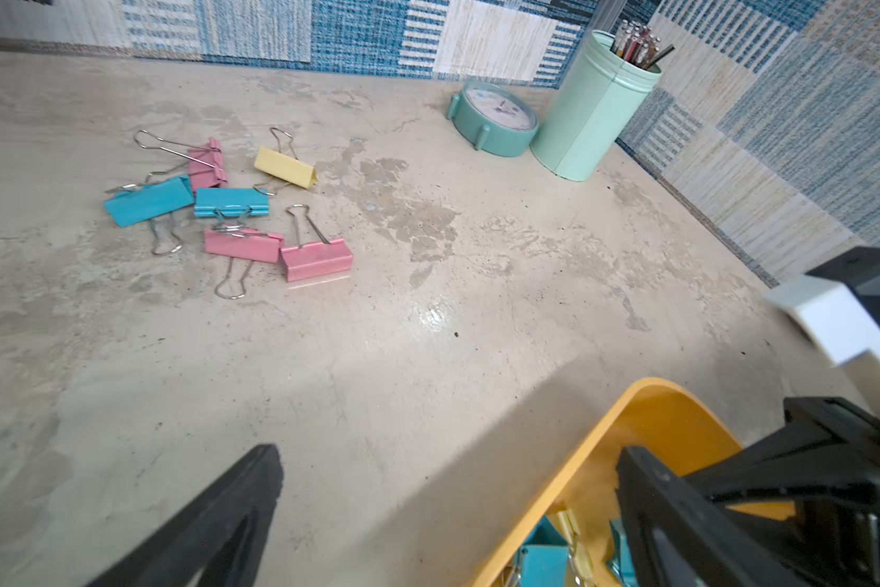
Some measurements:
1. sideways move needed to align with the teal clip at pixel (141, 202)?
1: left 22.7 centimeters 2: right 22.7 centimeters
1
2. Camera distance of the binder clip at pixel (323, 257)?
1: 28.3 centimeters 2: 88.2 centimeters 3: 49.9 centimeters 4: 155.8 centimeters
1
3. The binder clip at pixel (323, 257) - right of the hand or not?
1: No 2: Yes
1
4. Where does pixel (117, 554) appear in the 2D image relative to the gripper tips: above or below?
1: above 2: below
2
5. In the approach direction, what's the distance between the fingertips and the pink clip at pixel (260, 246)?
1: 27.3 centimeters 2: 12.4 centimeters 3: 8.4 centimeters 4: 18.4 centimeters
4
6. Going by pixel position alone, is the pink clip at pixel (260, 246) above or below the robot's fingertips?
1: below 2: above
2
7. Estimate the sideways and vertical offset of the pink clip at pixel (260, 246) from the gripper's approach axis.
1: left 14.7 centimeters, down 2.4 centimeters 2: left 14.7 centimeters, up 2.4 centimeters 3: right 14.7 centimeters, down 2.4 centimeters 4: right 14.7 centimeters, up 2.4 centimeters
1
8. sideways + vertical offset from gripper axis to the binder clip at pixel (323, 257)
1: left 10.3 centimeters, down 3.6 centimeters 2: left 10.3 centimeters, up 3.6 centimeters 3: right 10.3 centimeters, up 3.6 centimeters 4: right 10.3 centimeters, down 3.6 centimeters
1
